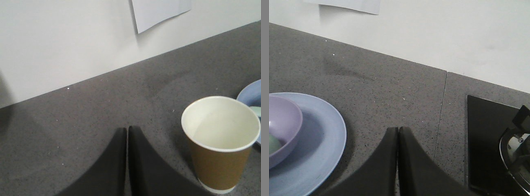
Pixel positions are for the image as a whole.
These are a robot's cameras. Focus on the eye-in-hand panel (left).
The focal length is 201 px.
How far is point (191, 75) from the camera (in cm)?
53.1
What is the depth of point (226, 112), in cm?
28.5
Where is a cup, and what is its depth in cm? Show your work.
Pixel: (220, 140)
Edges: (197, 177), (232, 98)
Apparent size = √((232 − 197)² + (177 − 98)²) = 86 px
Actual size ≈ 12.9 cm
Depth = focal length × actual size ÷ apparent size = 201 × 12.9 ÷ 86 = 30.2 cm
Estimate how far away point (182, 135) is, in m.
0.387
